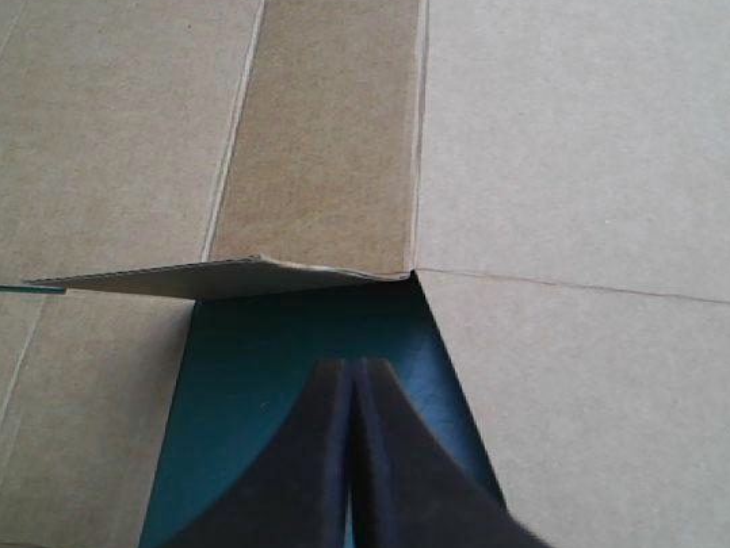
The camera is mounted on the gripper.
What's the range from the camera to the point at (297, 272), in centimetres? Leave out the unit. 19.8
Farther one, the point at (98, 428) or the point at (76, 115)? point at (76, 115)
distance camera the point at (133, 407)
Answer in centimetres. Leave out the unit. 26.7
